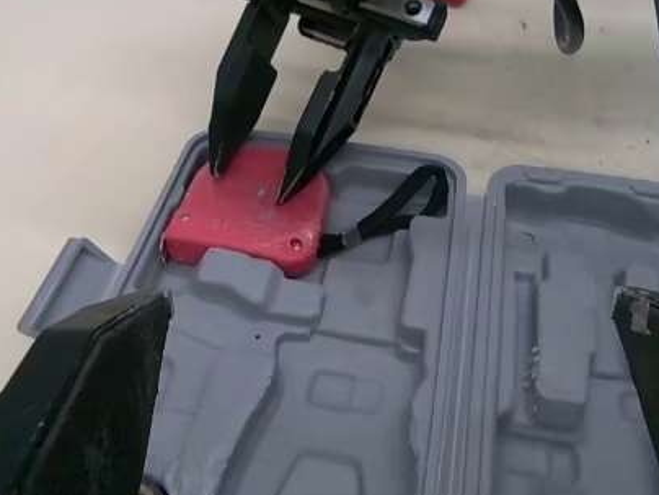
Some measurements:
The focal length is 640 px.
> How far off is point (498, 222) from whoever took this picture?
24.1 centimeters
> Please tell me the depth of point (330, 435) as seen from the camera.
20.9 centimeters
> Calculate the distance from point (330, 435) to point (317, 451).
0.7 centimeters
